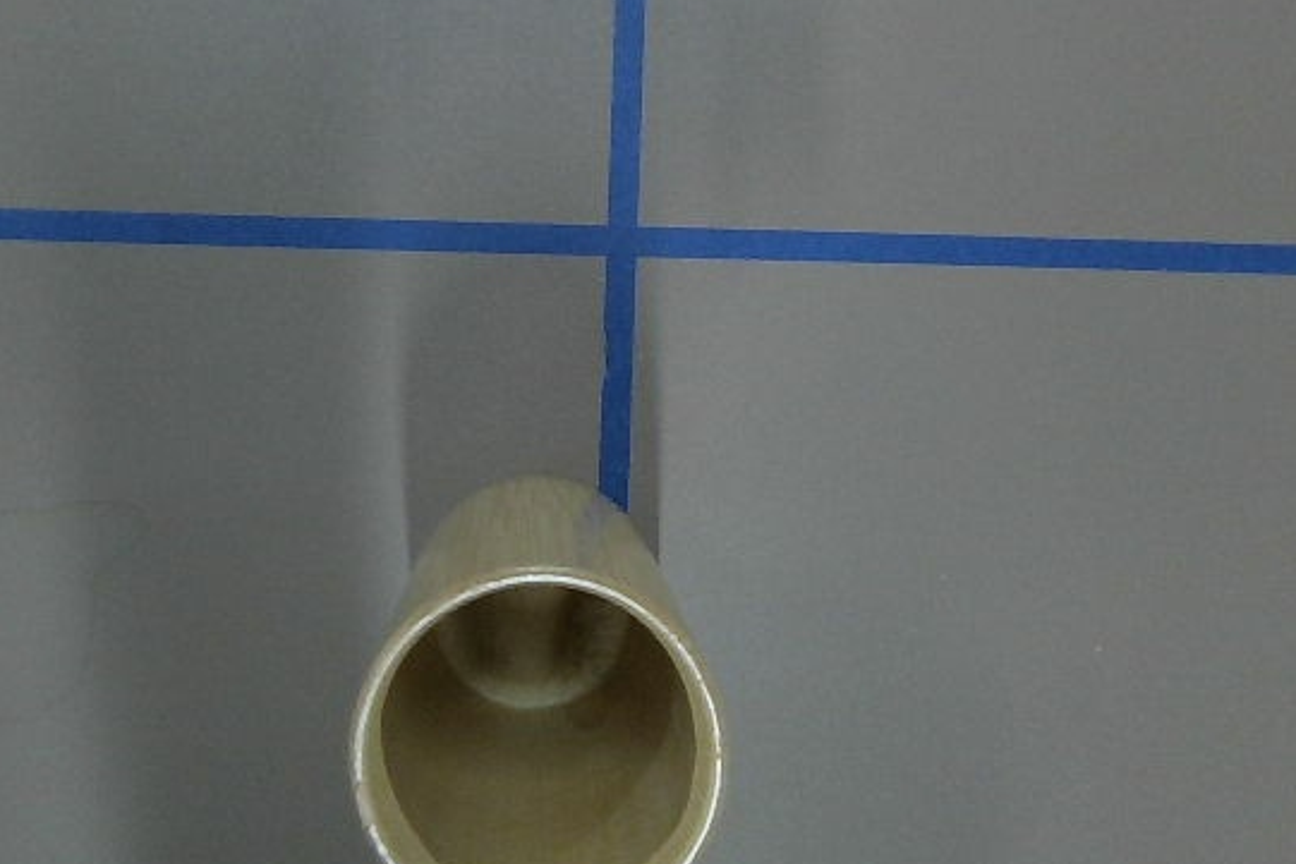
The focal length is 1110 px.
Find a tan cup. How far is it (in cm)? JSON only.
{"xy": [540, 738], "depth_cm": 33.1}
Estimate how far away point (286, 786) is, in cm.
36.5
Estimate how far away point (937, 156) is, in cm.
36.6
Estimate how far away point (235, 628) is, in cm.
36.3
